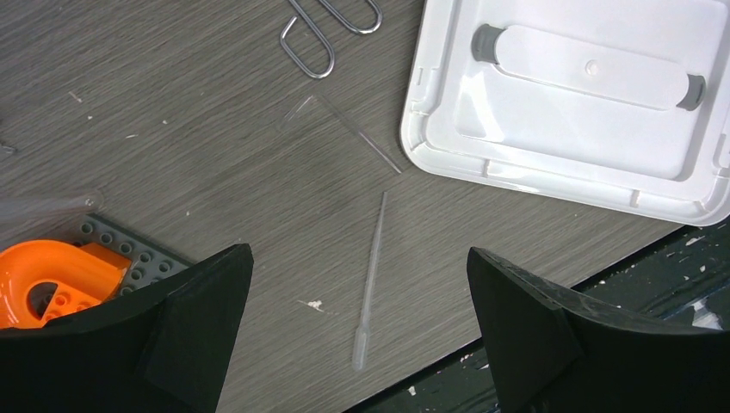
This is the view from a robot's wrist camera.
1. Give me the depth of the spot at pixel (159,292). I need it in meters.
About 0.093m.
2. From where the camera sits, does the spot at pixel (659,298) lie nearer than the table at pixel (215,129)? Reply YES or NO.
NO
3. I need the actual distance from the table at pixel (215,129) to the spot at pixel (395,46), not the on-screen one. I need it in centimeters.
My estimate is 15.6cm.
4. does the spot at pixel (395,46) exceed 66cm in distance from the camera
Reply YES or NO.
NO
